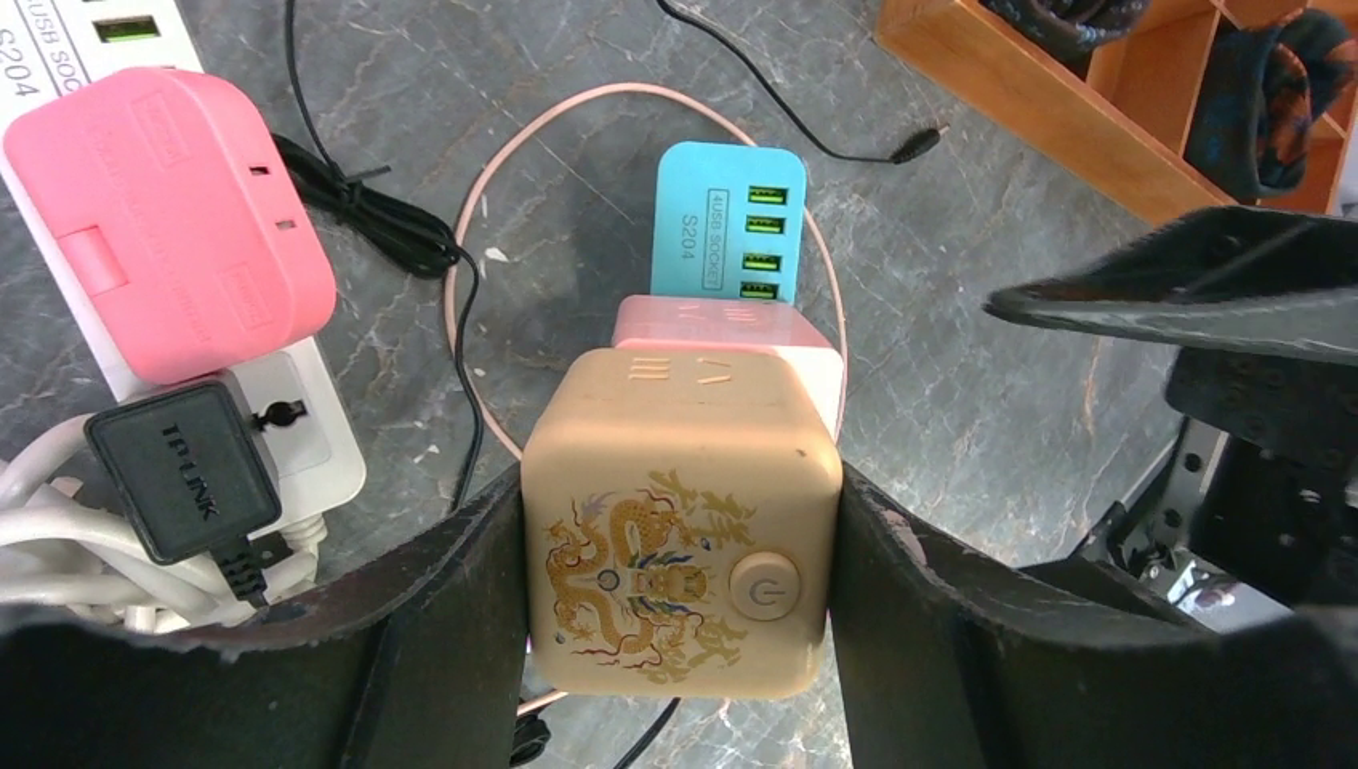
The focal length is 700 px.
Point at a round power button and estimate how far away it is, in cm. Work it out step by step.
Pixel: (766, 580)
Edge pixels: (731, 587), (799, 587)
Apparent size = 799 − 731 = 68 px
Actual size ≈ 1.2 cm
Depth = focal length × actual size / apparent size = 700 × 1.2 / 68 = 12.4 cm
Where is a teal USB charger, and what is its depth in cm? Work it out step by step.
Pixel: (727, 185)
Edge pixels: (655, 217), (802, 227)
Apparent size = √((802 − 655)² + (227 − 217)²) = 147 px
Actual size ≈ 4.8 cm
Depth = focal length × actual size / apparent size = 700 × 4.8 / 147 = 22.9 cm
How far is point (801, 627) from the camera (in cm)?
12.6
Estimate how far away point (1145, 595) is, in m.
0.205
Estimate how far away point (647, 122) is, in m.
0.268
